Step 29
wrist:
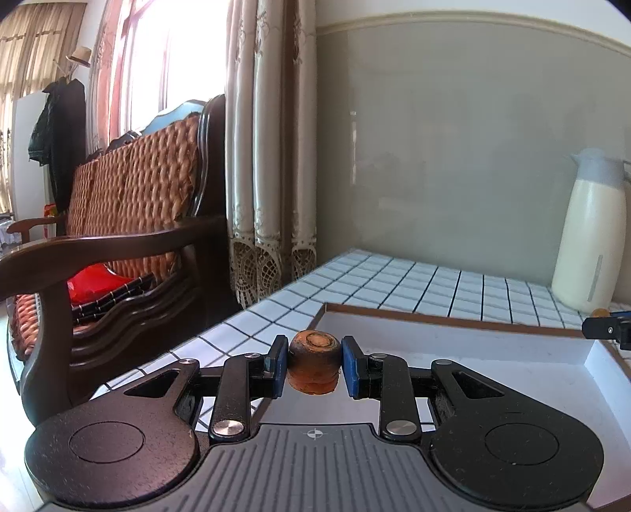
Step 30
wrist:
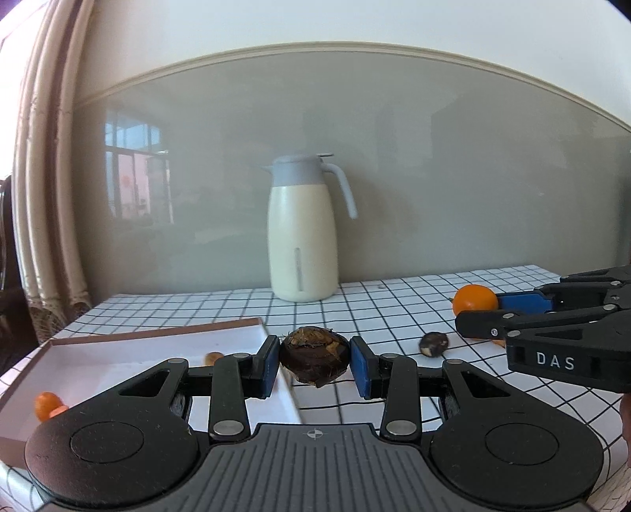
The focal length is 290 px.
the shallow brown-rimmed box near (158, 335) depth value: 339 mm
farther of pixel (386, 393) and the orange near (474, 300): the orange near (474, 300)
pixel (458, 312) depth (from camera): 190 mm
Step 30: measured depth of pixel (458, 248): 660 mm
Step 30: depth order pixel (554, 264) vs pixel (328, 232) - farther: pixel (554, 264)
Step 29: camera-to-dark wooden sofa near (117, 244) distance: 444 mm
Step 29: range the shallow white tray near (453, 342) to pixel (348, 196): 446 mm
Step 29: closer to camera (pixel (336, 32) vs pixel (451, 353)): pixel (451, 353)
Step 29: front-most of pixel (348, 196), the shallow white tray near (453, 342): the shallow white tray near (453, 342)
